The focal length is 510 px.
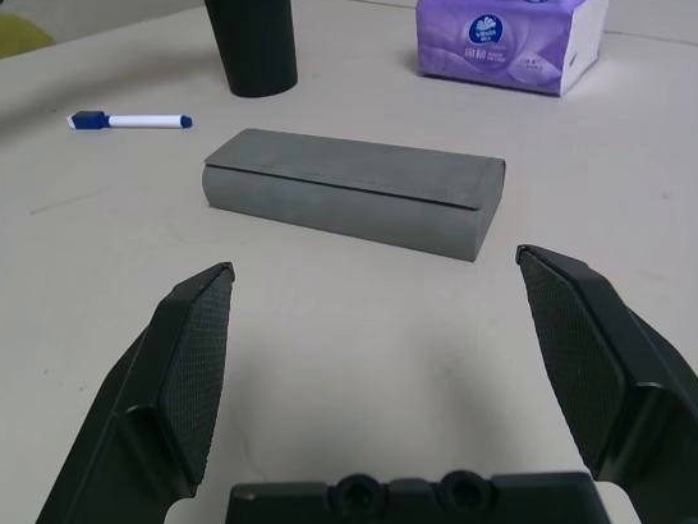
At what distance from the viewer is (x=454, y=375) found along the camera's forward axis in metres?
0.186

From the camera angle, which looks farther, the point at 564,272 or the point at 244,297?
the point at 244,297

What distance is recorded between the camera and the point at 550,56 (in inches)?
13.82

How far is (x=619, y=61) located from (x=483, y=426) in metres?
0.370

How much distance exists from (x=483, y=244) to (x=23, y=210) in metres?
0.283

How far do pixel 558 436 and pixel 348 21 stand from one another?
0.559m

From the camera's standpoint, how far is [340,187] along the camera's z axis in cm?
24.7

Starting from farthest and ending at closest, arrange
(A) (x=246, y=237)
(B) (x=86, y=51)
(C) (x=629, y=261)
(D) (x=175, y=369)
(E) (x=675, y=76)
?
(B) (x=86, y=51), (E) (x=675, y=76), (A) (x=246, y=237), (C) (x=629, y=261), (D) (x=175, y=369)

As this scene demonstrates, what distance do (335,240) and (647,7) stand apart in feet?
1.559

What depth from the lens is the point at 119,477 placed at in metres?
0.076

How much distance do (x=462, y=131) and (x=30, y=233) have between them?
28.1 centimetres

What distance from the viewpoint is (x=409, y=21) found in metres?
0.568

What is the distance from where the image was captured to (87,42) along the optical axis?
628 millimetres

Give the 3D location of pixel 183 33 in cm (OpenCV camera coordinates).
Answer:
(-20.9, -28.9, 61.6)

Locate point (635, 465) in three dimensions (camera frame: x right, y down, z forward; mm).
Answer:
(48, 34, 86)

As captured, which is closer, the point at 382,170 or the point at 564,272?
the point at 564,272

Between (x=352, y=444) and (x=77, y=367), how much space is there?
121 mm

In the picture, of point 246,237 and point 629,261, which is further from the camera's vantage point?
point 246,237

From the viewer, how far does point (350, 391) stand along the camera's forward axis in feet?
0.606

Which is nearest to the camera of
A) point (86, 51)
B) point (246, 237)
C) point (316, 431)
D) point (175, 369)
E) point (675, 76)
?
point (175, 369)

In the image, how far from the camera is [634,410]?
8.1 cm

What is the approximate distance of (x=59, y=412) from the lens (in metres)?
0.189

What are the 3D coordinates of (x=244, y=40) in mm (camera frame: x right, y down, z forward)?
(-83, -178, 393)
